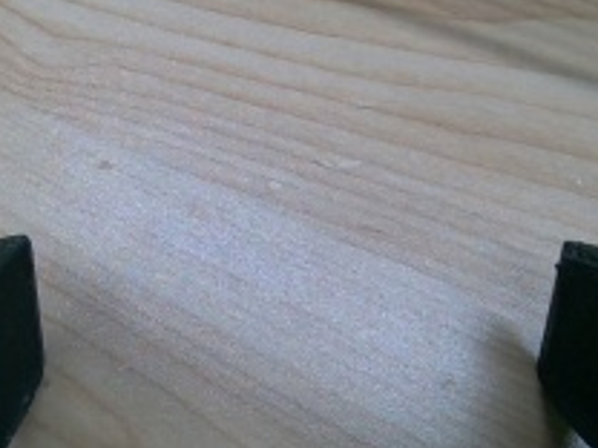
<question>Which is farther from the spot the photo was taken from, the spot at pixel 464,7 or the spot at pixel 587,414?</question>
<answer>the spot at pixel 464,7</answer>
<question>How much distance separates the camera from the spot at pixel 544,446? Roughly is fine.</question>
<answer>98 millimetres</answer>
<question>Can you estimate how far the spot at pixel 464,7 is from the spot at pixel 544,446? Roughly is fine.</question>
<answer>94 millimetres</answer>
